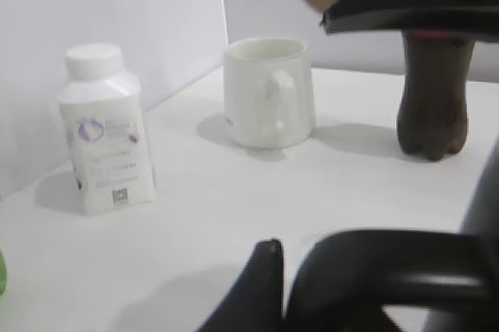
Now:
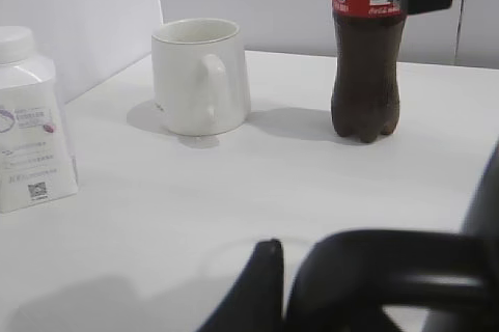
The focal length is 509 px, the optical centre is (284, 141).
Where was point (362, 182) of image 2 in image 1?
[429, 199]
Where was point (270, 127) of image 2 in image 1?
[334, 142]
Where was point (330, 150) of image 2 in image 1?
[395, 167]
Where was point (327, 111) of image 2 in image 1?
[392, 128]
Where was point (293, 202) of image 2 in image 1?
[359, 217]
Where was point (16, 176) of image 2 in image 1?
[101, 183]
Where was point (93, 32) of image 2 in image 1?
[167, 49]
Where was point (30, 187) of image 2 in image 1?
[114, 192]
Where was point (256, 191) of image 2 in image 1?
[323, 205]
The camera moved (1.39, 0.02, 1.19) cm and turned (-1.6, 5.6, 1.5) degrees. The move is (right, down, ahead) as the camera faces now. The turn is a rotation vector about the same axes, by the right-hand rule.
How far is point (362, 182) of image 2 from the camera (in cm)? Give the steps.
Same point in image 1: (429, 199)
Lens distortion: small
Without the rotation = (429, 199) rotated by (1.6, -5.6, -1.5) degrees = (377, 180)
Disparity in x = 377 - 362 = 15 px
Pixels from centre = 377 - 284 = 93 px
Depth = (focal length · move right - pixels from centre · move ahead) / disparity = (509 · 1.39 - 93 · 1.19) / 15 = (707.51 - 110.67) / 15 = 596.84 / 15 = 39.8 cm
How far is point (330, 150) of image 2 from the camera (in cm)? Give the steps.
Same point in image 1: (395, 167)
Lens distortion: small
Without the rotation = (395, 167) rotated by (1.6, -5.6, -1.5) degrees = (344, 150)
Disparity in x = 344 - 330 = 14 px
Pixels from centre = 344 - 284 = 60 px
Depth = (focal length · move right - pixels from centre · move ahead) / disparity = (509 · 1.39 - 60 · 1.19) / 14 = (707.51 - 71.4) / 14 = 636.11 / 14 = 45.4 cm
